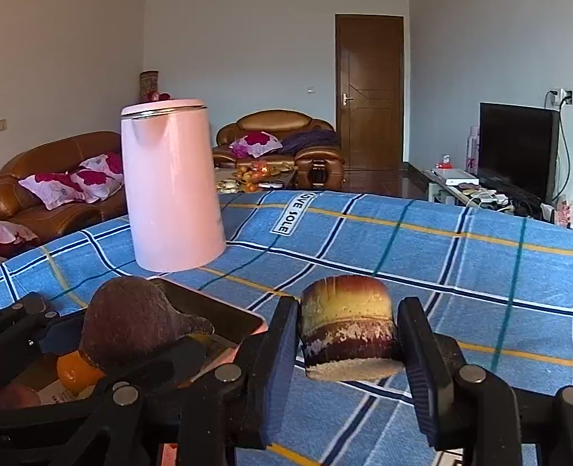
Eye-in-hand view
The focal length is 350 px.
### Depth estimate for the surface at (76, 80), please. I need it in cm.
286 centimeters

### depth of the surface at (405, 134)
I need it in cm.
424 centimeters

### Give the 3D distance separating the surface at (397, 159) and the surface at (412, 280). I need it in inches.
170 inches

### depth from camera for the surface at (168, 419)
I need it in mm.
70 millimeters

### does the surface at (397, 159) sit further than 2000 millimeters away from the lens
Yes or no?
yes

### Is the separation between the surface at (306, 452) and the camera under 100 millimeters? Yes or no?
no

